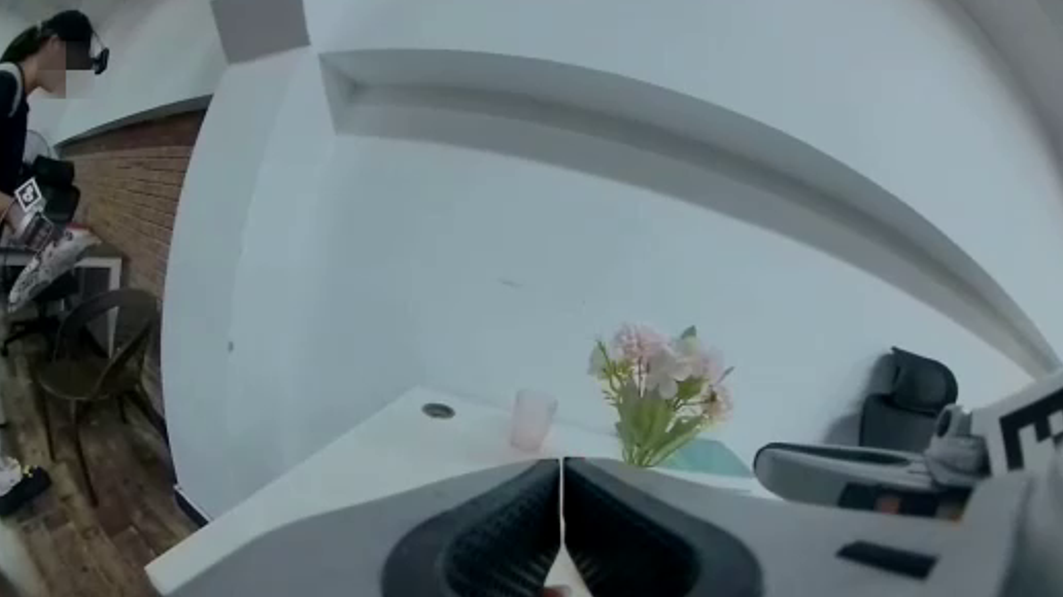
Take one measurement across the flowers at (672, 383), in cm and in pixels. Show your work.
True span ~ 11.2 cm
Opposite edges: (611, 406), (721, 365)
Span in the image = sqrt((721 - 611)**2 + (406 - 365)**2) = 117 px
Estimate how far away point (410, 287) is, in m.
0.689
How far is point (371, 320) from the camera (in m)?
0.695
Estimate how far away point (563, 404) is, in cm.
68.4
